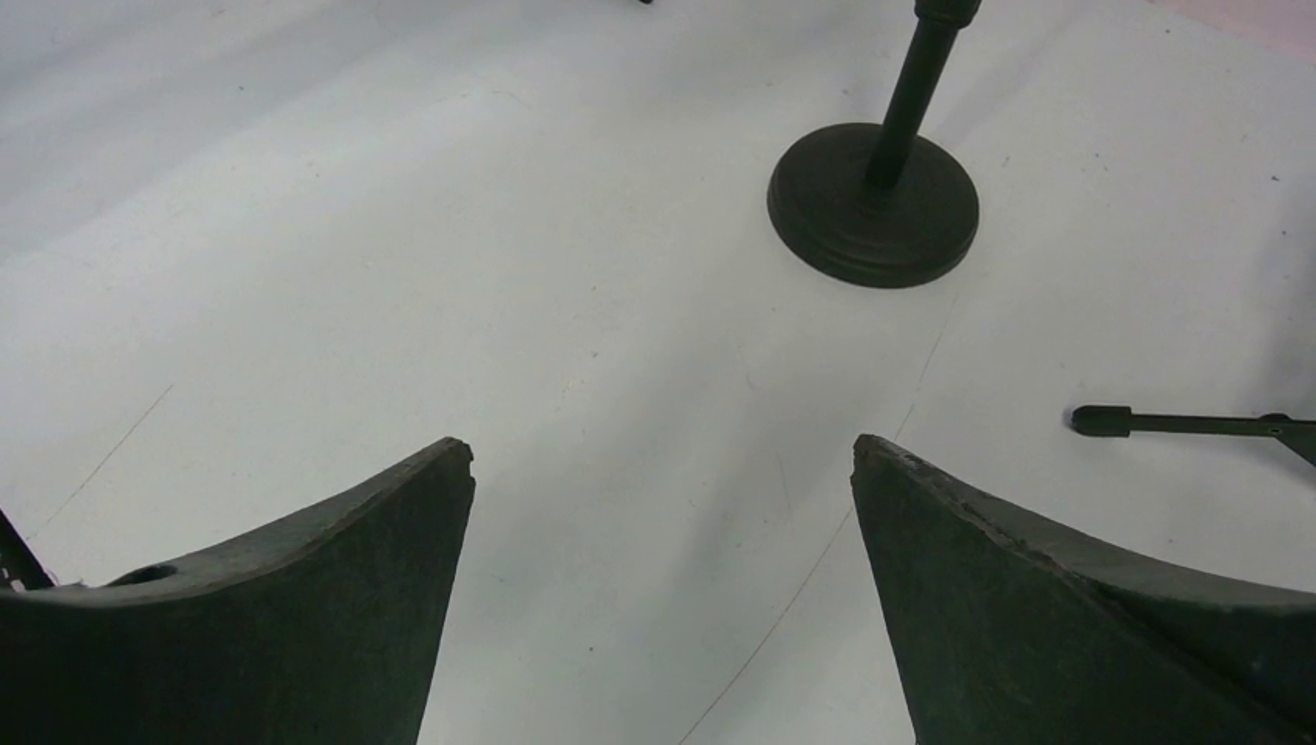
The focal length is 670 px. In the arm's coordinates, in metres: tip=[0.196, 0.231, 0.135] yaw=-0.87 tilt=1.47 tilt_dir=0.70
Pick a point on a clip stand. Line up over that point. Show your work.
Clip stand: at (869, 193)
Where the gripper would land: (662, 602)
Gap right in the image ≈ 0.108 m
Gap up in the image ≈ 0.201 m
Image right, in the arm's axes = (cos(yaw), sin(yaw)) = (cos(-0.87), sin(-0.87)) = (0.645, -0.764)
Image up, in the arm's axes = (-sin(yaw), cos(yaw)) = (0.764, 0.645)
Move = gap right * image right + gap up * image up = 0.108 * (0.645, -0.764) + 0.201 * (0.764, 0.645) = (0.223, 0.047) m
Goal = tip + move = (0.196, 0.231) + (0.223, 0.047) = (0.419, 0.278) m
Distance to move = sqrt(0.223^2 + 0.047^2) = 0.228 m
Lined up already (within 0.02 m)? 0.228 >= 0.02, so no
